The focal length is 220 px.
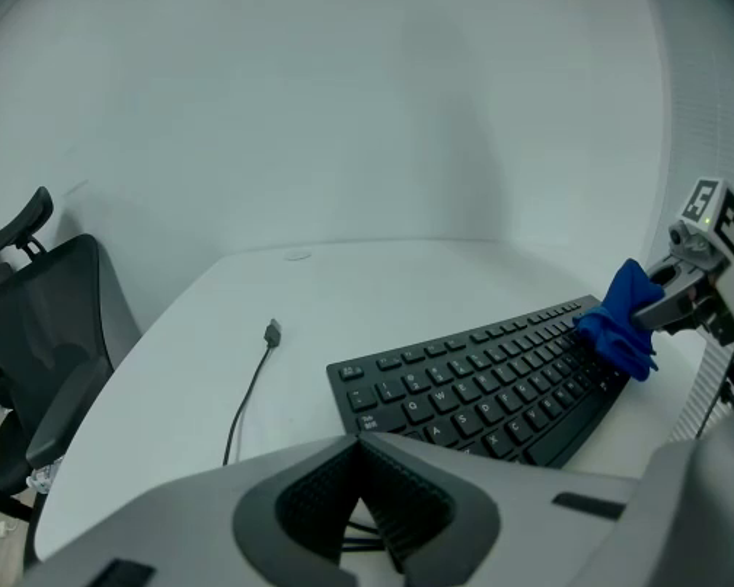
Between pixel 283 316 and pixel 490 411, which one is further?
pixel 283 316

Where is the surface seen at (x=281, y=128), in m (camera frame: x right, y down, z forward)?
(-0.180, -0.366, 0.414)

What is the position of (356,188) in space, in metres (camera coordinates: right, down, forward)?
(-0.024, -0.248, 0.501)

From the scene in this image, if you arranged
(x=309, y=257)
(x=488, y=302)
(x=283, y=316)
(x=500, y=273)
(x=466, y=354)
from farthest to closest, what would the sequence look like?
(x=309, y=257) → (x=500, y=273) → (x=488, y=302) → (x=283, y=316) → (x=466, y=354)

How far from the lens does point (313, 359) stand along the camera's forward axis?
7.25 inches

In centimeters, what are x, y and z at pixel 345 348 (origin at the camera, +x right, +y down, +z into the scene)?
(-1.9, 5.1, 19.7)

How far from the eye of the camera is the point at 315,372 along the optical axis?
17.1 centimetres

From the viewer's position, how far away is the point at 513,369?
148mm

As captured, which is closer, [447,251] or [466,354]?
[466,354]

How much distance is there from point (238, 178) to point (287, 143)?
0.135 m

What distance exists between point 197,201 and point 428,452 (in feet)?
2.053

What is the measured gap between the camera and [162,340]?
0.665 ft

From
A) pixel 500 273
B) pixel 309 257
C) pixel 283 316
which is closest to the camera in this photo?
pixel 283 316

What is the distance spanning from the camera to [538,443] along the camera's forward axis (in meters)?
0.092

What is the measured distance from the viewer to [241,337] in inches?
8.30

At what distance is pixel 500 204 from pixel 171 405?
30.96 inches

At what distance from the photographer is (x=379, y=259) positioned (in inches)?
16.53

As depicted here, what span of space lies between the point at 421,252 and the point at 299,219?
0.959 feet

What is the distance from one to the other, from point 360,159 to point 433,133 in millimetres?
191

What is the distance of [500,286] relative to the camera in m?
0.324

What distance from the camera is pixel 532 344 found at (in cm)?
17.3

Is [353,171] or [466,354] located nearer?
[466,354]

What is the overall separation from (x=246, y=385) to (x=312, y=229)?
43.4 centimetres
